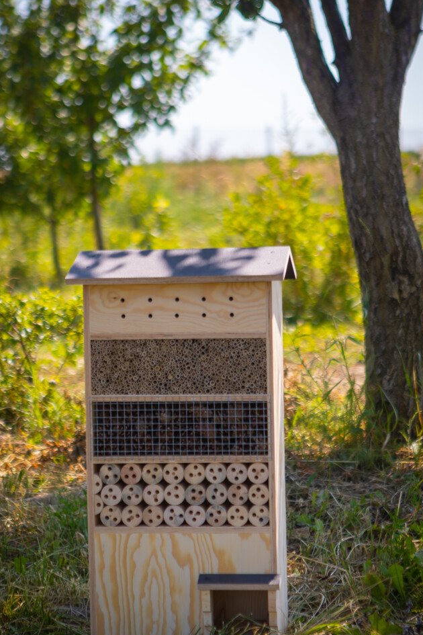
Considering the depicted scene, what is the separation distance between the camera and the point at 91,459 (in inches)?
98.7

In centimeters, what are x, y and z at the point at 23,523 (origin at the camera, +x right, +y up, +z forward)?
(-96, -105, 345)

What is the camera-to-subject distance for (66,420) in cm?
457

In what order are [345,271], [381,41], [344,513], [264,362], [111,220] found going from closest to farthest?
[264,362] < [344,513] < [381,41] < [345,271] < [111,220]

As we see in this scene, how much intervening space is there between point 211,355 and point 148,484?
54 cm

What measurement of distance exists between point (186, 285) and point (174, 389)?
0.38 m

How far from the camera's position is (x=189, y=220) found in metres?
14.5

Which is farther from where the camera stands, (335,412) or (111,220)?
(111,220)

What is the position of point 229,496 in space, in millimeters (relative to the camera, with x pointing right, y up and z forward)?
(65, -653, 2488)

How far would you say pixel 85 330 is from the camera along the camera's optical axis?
2514mm

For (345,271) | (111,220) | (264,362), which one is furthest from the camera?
(111,220)

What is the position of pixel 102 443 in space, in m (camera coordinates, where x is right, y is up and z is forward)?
(-0.41, -0.47, 2.55)

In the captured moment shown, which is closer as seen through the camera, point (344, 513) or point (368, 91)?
point (344, 513)

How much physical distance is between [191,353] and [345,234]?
13.7 feet

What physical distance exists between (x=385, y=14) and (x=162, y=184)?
14.4 m

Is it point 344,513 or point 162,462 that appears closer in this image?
point 162,462

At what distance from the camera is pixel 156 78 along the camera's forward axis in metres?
7.28

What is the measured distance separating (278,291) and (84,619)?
5.09 ft

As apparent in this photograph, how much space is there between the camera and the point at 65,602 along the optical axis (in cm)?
292

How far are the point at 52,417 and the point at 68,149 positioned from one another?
412cm

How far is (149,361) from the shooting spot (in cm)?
252

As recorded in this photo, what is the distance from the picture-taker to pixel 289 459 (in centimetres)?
397

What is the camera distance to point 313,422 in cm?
416
